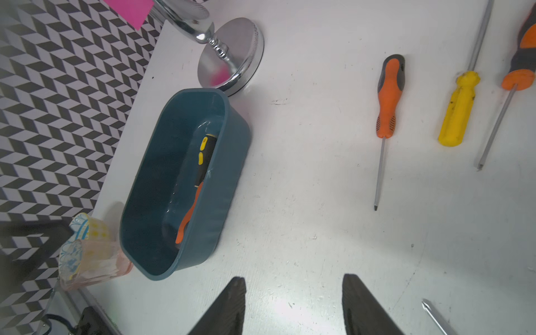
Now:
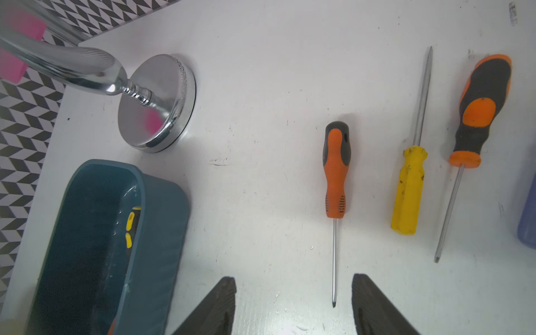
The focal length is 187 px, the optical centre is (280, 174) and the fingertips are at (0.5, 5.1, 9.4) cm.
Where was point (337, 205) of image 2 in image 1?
[388, 124]
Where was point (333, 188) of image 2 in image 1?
[385, 109]
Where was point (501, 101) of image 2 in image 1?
out of view
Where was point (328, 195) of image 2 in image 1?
[381, 116]
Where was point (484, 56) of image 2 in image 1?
out of view
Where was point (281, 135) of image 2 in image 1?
[338, 77]
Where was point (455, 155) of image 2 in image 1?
[509, 75]
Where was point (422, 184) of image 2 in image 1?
[472, 103]
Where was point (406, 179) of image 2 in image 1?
[457, 98]
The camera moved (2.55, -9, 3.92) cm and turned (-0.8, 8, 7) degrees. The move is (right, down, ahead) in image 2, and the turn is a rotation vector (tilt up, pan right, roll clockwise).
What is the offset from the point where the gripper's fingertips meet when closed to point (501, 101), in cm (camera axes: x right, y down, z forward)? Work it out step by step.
In image 1: out of view, so can't triangulate
Depth: about 13.3 cm
Right of the camera: about 15.8 cm
Down from the camera: about -5.0 cm
Offset = (right, down, depth) - fingertips = (15.8, -5.0, 13.3) - (0.5, 5.1, 9.4) = (15.3, -10.1, 3.9) cm
If I closed now, would that point be between the fingertips? no
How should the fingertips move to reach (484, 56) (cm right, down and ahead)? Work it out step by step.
In image 1: out of view, so can't triangulate
Depth: about 16.1 cm
Right of the camera: about 17.5 cm
Down from the camera: about -9.7 cm
Offset = (right, down, depth) - fingertips = (17.5, -9.7, 16.1) - (0.5, 5.1, 9.4) = (17.0, -14.8, 6.7) cm
If I closed now, would that point be between the fingertips? no
